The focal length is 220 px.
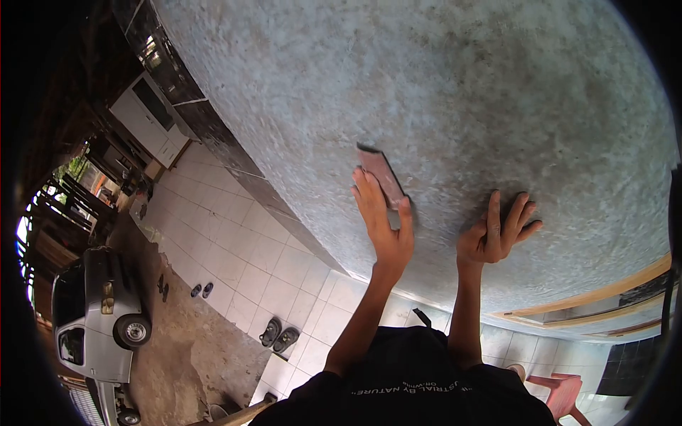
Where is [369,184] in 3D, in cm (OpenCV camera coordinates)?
(2.1, -4.3, 27.8)

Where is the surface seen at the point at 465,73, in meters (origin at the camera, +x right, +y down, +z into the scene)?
(0.083, -0.107, 0.120)

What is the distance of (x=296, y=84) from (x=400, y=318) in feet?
5.183

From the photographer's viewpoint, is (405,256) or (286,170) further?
(286,170)

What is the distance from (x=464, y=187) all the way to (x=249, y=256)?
2047 millimetres

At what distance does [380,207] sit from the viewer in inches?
11.33

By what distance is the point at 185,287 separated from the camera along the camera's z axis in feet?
6.451

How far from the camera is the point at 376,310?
36.0cm

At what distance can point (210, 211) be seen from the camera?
7.448 feet

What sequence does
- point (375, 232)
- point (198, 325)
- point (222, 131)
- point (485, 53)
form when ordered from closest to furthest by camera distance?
point (485, 53) → point (375, 232) → point (222, 131) → point (198, 325)

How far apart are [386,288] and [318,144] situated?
249mm

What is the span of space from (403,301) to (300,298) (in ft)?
2.672

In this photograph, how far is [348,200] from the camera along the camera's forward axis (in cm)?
41.5

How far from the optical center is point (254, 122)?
11.30 inches

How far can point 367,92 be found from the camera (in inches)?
7.02

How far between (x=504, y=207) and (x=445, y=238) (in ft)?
0.538

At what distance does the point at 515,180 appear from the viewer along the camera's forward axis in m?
0.183

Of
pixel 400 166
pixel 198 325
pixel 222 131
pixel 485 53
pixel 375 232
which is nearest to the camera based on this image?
pixel 485 53

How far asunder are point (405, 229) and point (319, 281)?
1510mm

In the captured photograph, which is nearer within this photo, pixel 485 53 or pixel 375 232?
pixel 485 53

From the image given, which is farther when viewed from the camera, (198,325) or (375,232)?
(198,325)

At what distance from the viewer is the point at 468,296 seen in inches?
12.56

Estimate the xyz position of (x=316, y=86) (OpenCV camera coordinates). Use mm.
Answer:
(-37, -133, 192)
